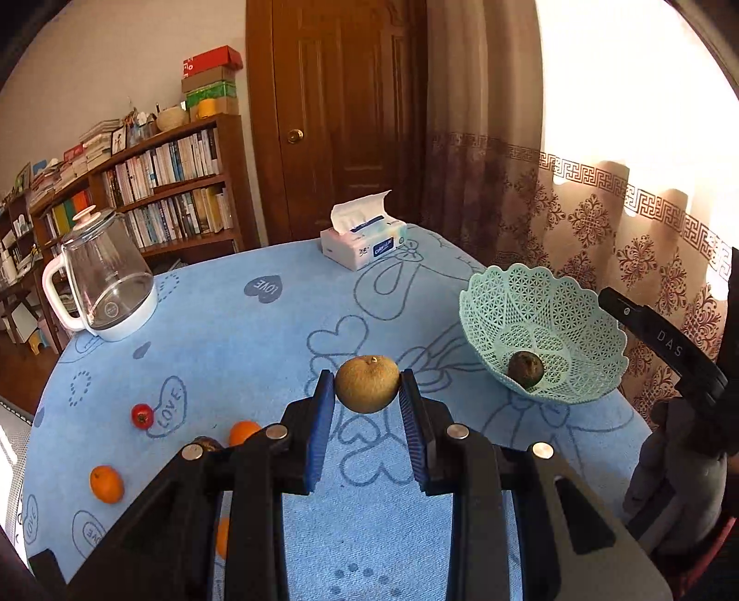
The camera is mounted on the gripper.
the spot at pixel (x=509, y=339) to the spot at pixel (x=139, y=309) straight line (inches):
21.5
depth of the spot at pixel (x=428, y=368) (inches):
11.6
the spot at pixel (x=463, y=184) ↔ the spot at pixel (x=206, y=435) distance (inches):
40.2
